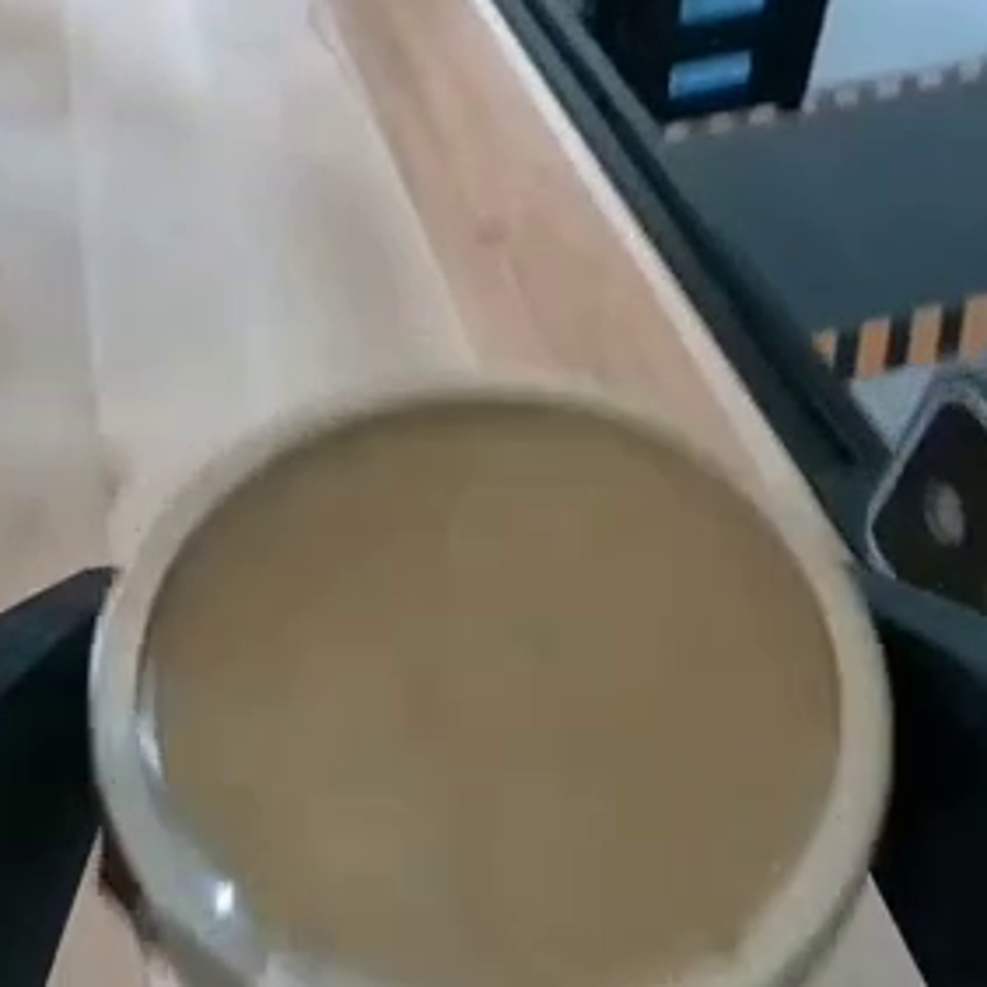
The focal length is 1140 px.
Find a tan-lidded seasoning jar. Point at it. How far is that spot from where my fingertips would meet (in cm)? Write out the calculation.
Where the fingertips would meet: at (449, 613), depth ≈ 11.0 cm
Tan-lidded seasoning jar: at (484, 694), depth ≈ 8.8 cm
Ahead = object depth - fingertip depth = 8.8 - 11.0 = -2.2 cm
Right of the fingertips ≈ 0.1 cm
Down from the fingertips ≈ 0.3 cm
Straight-line distance = √(ahead² + right² + down²) = √((-2.2)² + 0.1² + 0.3²) = 2.2 cm
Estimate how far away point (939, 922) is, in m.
0.08
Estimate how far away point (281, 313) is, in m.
0.28
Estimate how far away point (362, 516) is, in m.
0.09
